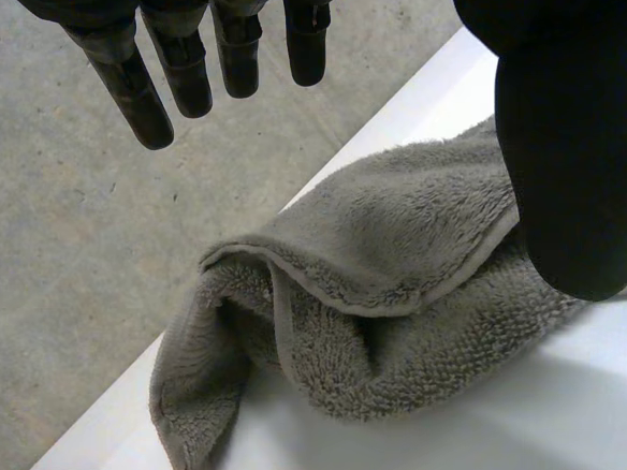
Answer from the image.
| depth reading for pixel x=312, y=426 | 7 inches |
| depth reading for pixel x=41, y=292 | 17 inches |
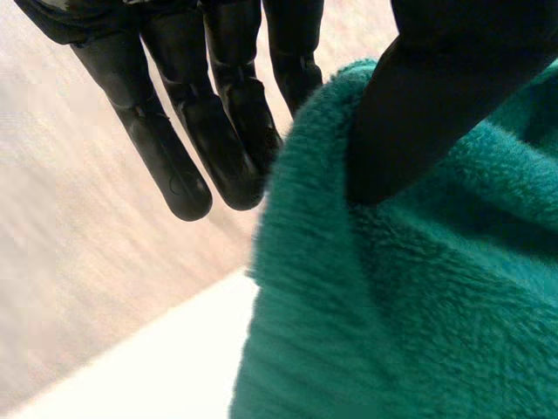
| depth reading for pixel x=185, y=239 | 22 inches |
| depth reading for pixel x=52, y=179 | 19 inches |
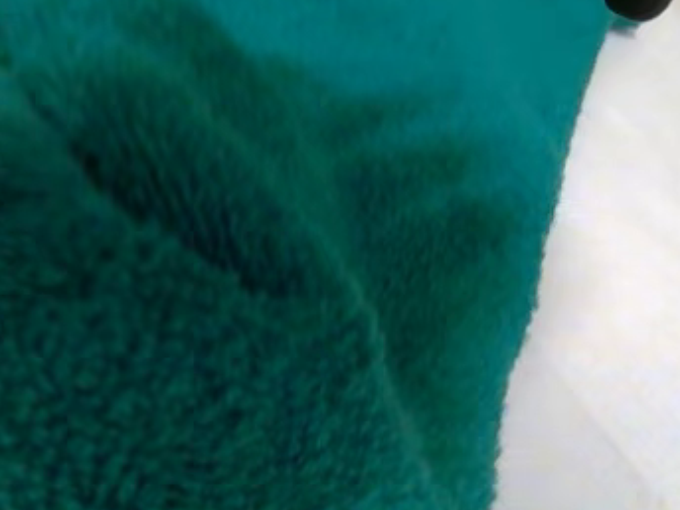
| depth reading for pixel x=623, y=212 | 12 inches |
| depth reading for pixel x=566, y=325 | 9 inches |
